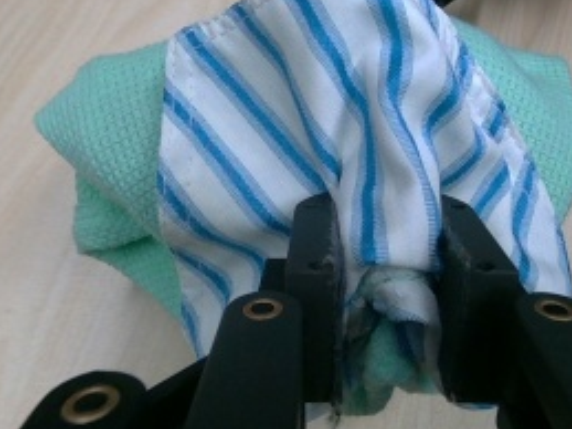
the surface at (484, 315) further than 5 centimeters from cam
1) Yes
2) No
1
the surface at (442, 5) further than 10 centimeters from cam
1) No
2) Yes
2
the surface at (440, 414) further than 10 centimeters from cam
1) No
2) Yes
2
